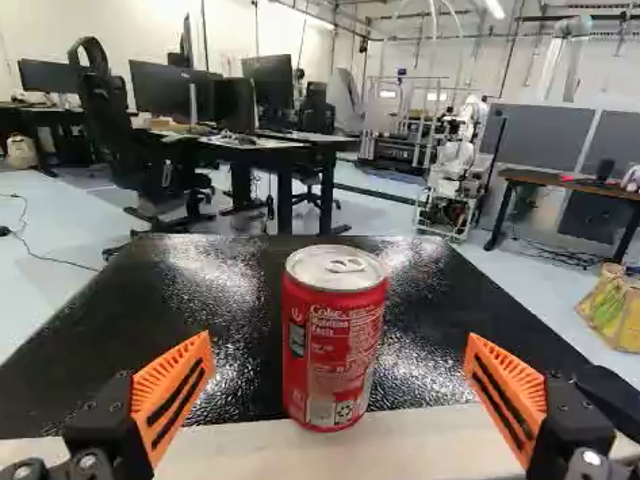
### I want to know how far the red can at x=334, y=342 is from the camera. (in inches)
Around 6.4 in

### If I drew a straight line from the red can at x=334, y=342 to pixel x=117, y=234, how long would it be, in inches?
Around 113.0 in

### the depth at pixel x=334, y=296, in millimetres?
Around 154 mm

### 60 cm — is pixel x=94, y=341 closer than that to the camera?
Yes

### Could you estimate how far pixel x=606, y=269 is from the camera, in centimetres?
Around 181.2 cm

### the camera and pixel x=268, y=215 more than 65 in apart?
Yes

